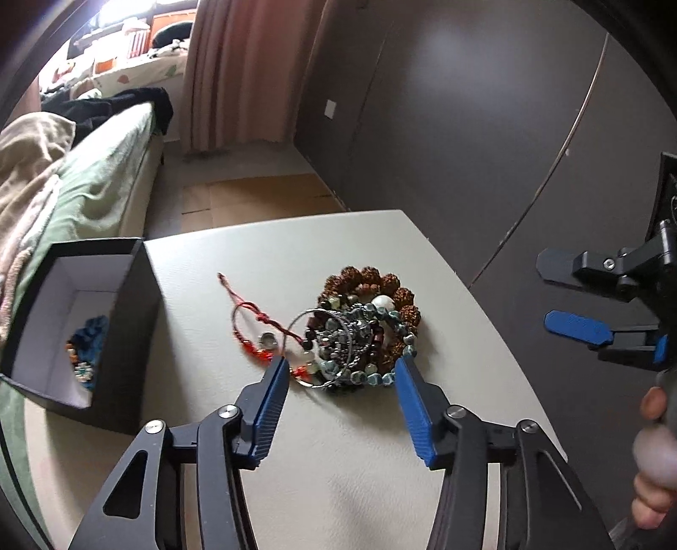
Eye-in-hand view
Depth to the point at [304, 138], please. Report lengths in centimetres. around 132.2 centimetres
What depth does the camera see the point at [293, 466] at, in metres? around 0.128 metres
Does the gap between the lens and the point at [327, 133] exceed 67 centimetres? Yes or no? yes
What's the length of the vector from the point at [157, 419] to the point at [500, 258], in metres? around 0.664 metres
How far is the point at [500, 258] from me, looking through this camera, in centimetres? around 53.1 centimetres
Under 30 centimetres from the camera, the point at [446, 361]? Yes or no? yes
